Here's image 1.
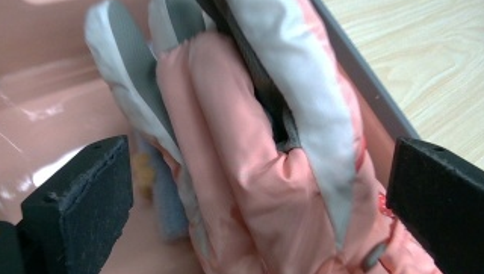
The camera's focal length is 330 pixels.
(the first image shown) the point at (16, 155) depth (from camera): 19 cm
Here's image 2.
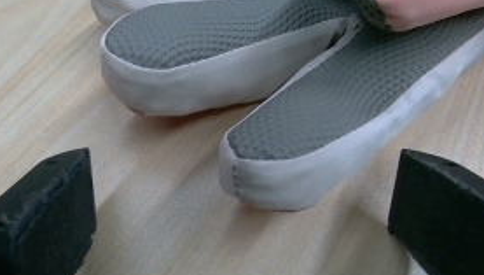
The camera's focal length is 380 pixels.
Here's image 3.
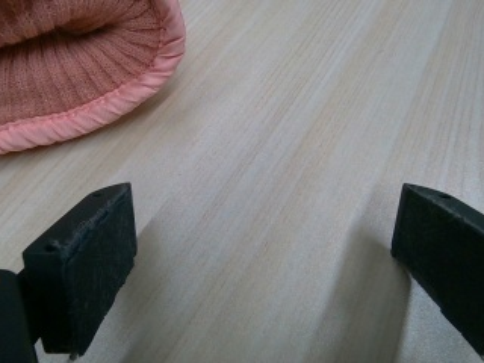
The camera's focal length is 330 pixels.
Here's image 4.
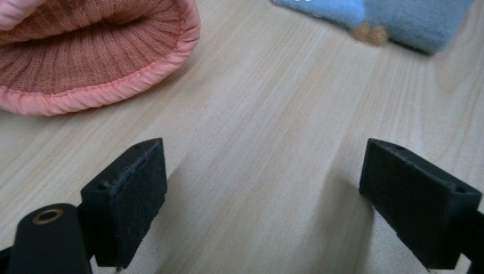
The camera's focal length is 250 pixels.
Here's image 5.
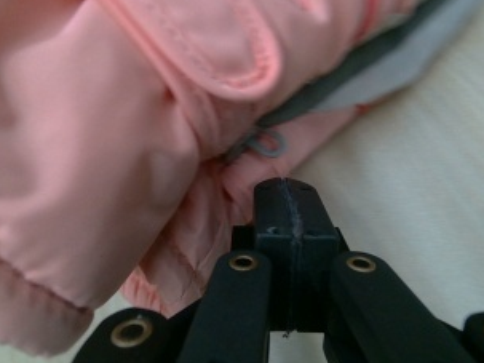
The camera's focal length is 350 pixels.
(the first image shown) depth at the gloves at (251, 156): 9 cm
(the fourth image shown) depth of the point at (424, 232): 7 cm
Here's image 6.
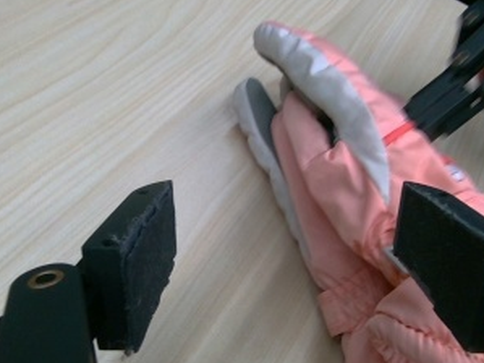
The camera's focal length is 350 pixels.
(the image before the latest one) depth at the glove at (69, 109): 7 cm
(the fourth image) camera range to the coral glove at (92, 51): 11 cm
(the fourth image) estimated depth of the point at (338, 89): 13 cm
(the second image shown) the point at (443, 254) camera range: 8 cm
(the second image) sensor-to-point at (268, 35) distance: 10 cm
